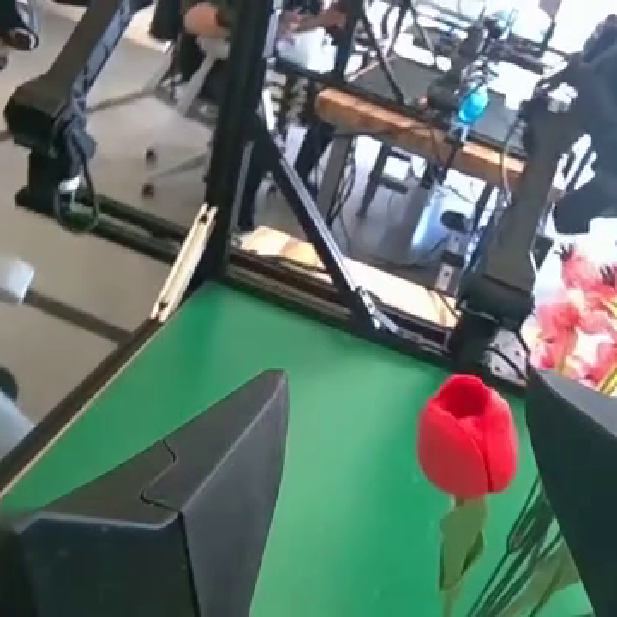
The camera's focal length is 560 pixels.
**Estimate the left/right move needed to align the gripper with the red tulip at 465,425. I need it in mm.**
19 mm right.

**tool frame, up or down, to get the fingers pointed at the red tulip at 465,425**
Down.

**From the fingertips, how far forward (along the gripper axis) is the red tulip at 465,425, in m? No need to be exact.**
0.05 m.

